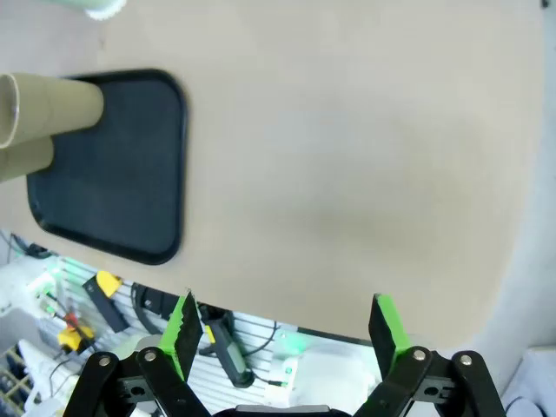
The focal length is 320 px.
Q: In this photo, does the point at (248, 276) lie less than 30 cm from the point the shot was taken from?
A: no
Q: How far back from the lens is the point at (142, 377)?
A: 8.7 cm
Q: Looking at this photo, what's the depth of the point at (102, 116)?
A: 37.7 cm
